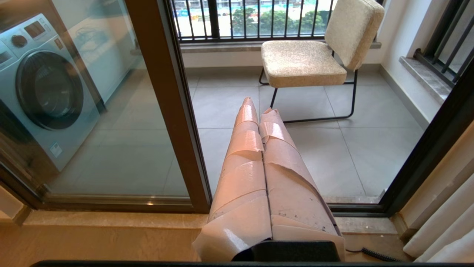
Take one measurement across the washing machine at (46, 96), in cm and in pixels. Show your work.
True size ≈ 48.2 cm
Endpoints: (7, 29), (77, 149)
Apparent size = √((77 − 7)² + (149 − 29)²) = 139 px
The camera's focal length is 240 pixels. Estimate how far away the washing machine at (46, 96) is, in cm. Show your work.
Distance from the camera = focal length × true size ÷ apparent size = 240 × 48.2 ÷ 139 = 83.2 cm
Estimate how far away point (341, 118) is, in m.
1.864
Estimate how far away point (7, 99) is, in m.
0.825
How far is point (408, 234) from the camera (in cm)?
110.5
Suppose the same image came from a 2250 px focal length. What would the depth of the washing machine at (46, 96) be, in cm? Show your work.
Distance from the camera = focal length × true size ÷ apparent size = 2250 × 48.2 ÷ 139 = 780.2 cm
